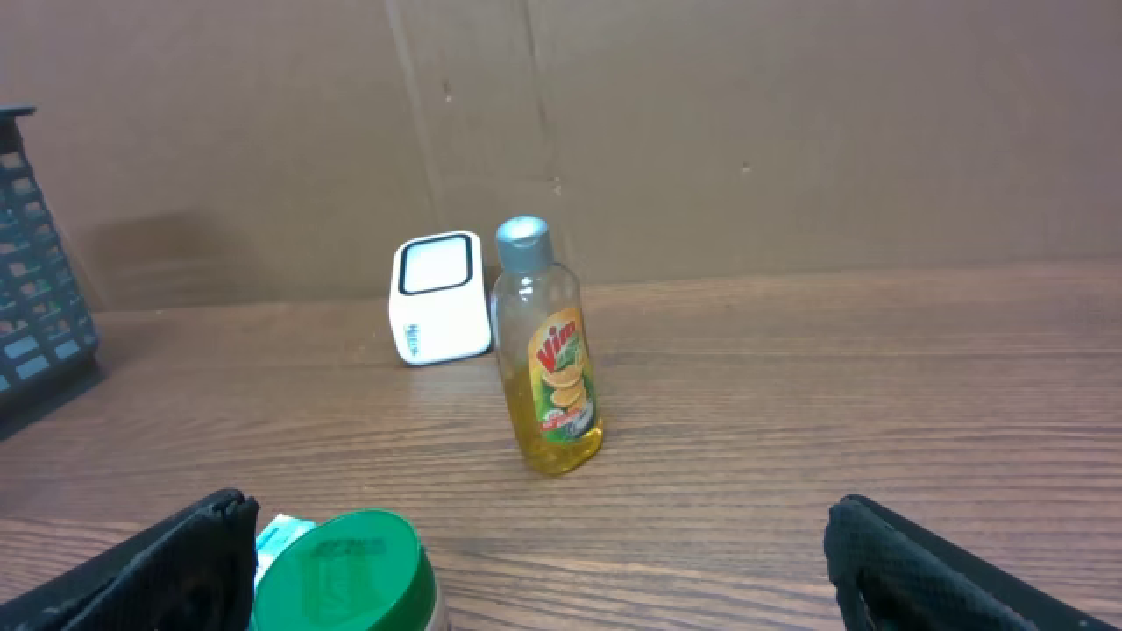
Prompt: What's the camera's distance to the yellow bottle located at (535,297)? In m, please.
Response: 0.330 metres.

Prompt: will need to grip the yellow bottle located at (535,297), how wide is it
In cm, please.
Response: 5.5 centimetres.

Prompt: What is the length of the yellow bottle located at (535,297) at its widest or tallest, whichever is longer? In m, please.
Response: 0.165 metres.

